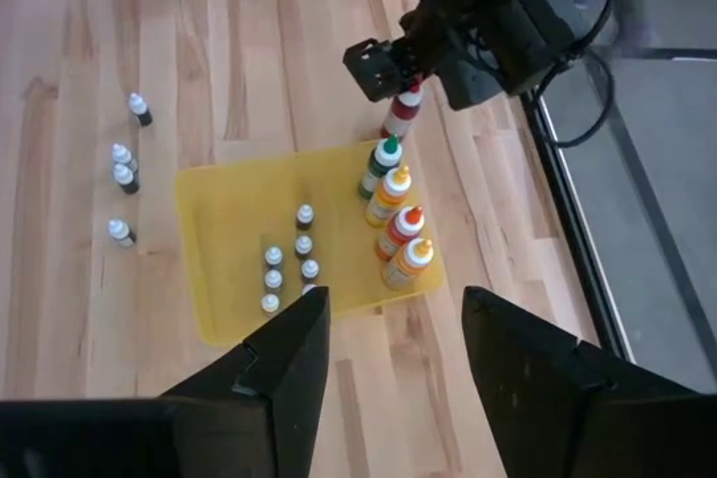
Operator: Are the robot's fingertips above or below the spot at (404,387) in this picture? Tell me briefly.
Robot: In the picture, the robot's fingertips are above the spot at (404,387).
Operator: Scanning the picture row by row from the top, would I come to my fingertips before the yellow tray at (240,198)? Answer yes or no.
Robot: No.
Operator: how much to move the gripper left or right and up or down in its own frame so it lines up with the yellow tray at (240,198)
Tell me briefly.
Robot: It's 15.8 centimetres to the left and 8.4 centimetres down.
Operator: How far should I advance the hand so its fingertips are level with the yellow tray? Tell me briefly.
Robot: Roughly 40.5 centimetres.
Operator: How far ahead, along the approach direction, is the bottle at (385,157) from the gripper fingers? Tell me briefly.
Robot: 36.9 centimetres more.
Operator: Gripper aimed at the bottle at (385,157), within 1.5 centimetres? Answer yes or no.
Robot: no
